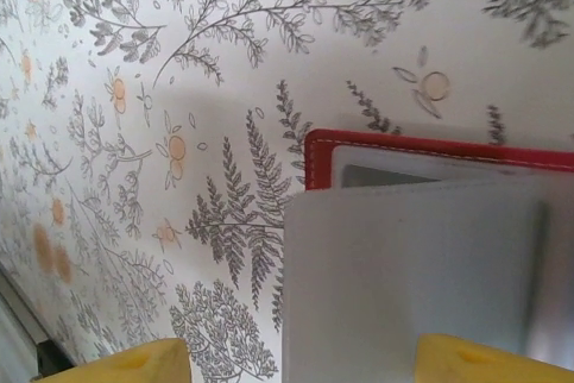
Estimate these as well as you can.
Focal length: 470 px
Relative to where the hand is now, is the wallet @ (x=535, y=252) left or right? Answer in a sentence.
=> The wallet @ (x=535, y=252) lies to the gripper's right.
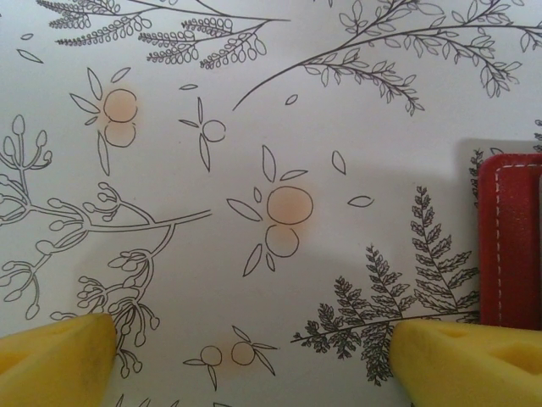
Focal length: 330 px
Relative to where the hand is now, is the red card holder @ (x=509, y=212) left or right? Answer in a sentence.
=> The red card holder @ (x=509, y=212) lies to the gripper's right.
